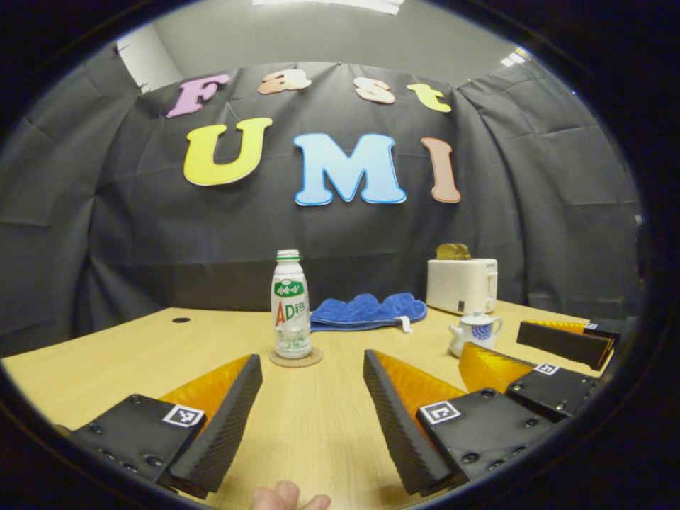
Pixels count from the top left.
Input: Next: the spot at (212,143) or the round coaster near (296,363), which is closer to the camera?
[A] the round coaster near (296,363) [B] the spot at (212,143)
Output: A
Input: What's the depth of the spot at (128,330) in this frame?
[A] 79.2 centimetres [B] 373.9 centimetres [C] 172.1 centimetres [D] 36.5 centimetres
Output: D
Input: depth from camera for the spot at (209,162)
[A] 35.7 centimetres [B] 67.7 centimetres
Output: B
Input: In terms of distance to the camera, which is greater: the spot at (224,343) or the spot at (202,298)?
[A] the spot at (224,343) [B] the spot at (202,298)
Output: B
